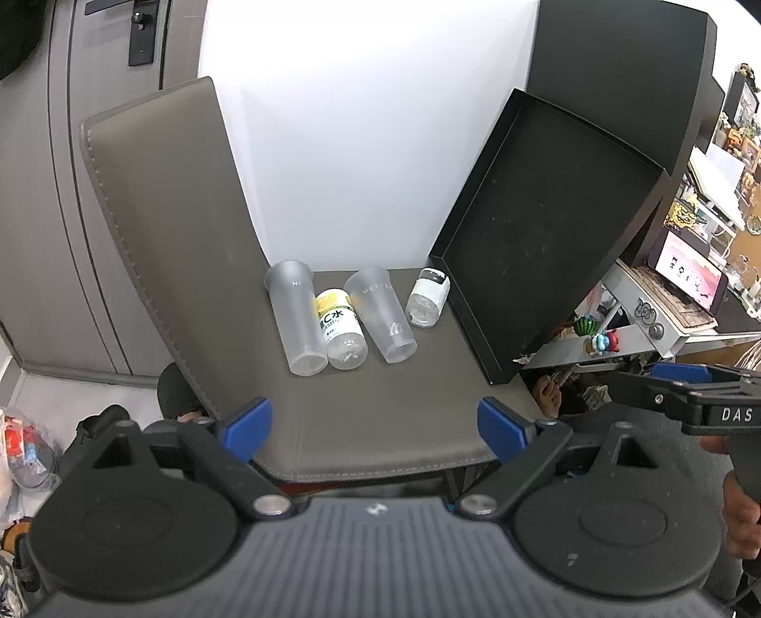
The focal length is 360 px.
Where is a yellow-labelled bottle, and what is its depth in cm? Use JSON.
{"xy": [339, 329], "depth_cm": 52.7}
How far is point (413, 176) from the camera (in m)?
0.61
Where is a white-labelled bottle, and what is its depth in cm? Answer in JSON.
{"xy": [426, 297], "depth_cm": 58.8}
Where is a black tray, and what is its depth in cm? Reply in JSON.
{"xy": [547, 228], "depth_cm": 48.9}
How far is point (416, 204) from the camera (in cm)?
65.9
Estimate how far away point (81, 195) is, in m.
0.50
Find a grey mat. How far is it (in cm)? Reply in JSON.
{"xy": [381, 419], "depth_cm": 47.7}
